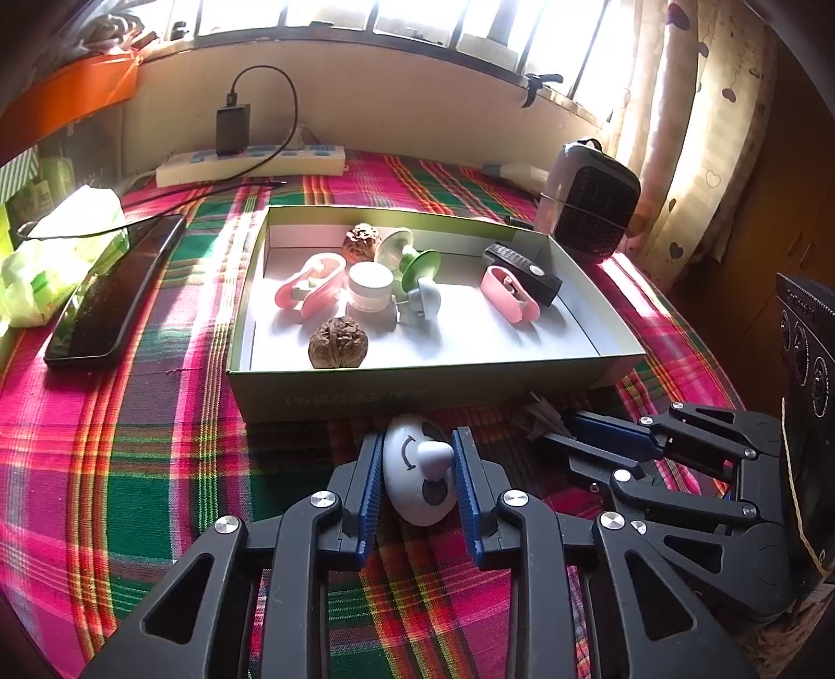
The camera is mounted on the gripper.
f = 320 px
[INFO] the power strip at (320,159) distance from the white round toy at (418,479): 374 mm
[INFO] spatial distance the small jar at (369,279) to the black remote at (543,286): 134 mm
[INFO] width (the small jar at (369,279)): 25 mm
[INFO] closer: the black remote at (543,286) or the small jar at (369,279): the small jar
